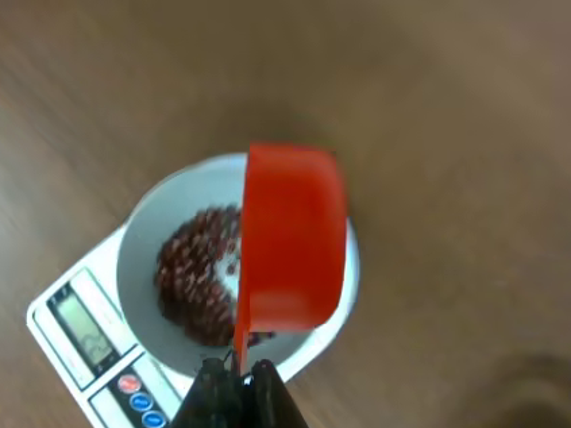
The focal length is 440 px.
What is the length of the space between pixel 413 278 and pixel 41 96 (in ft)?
1.085

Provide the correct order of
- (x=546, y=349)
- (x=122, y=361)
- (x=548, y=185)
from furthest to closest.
(x=548, y=185) > (x=546, y=349) > (x=122, y=361)

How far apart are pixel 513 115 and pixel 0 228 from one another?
407 millimetres

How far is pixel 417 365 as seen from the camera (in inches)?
12.09

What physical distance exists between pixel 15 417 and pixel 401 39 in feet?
1.351

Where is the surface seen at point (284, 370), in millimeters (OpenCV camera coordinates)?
(-1, 100, 278)

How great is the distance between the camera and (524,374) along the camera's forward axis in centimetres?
30.7

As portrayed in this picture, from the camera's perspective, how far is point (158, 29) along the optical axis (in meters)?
0.365

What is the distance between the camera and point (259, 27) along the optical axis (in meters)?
0.366

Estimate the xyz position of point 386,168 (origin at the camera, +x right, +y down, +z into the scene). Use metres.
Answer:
(0.075, -0.034, 0.339)

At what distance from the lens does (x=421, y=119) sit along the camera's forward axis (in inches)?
13.70

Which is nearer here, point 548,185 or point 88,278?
point 88,278

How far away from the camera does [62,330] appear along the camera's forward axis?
293mm

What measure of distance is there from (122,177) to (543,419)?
342 millimetres

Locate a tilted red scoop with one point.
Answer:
(289, 235)

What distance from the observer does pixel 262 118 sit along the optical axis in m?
0.347

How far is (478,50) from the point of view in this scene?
36.1 centimetres

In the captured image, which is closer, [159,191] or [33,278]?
[159,191]
